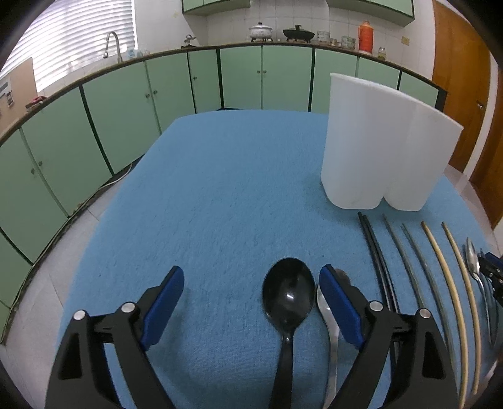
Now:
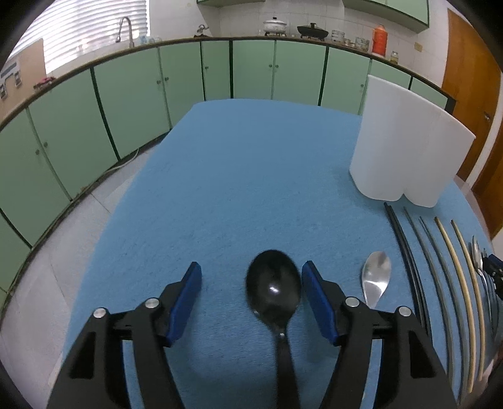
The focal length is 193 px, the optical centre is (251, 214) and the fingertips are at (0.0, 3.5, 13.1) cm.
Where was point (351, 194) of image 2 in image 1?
[320, 206]
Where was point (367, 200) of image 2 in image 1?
[338, 211]
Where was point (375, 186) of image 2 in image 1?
[347, 195]
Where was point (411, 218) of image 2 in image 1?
[390, 226]
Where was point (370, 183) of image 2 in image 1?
[340, 192]
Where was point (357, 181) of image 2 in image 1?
[328, 190]
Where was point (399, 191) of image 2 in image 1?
[378, 196]
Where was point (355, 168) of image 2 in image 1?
[325, 175]
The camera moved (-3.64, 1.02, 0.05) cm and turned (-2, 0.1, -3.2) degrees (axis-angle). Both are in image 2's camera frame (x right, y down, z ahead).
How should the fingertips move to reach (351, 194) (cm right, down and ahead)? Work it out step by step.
In image 1: (320, 206)
Lens distortion: too large to triangulate
Depth by eye ≈ 18.1 cm
Right of the camera ≈ 10.4 cm
Down from the camera ≈ -2.1 cm
Offset = (right, down, depth) - fingertips = (10.4, -2.1, 18.1) - (0.0, 3.5, 13.1) = (10.4, -5.6, 5.0) cm
Between the fingers? no
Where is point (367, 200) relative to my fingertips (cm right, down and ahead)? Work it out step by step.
In image 1: (338, 211)
Lens distortion: too large to triangulate
Depth by eye ≈ 17.6 cm
Right of the camera ≈ 12.2 cm
Down from the camera ≈ -1.4 cm
Offset = (right, down, depth) - fingertips = (12.2, -1.4, 17.6) - (0.0, 3.5, 13.1) = (12.2, -4.9, 4.5) cm
Between the fingers? no
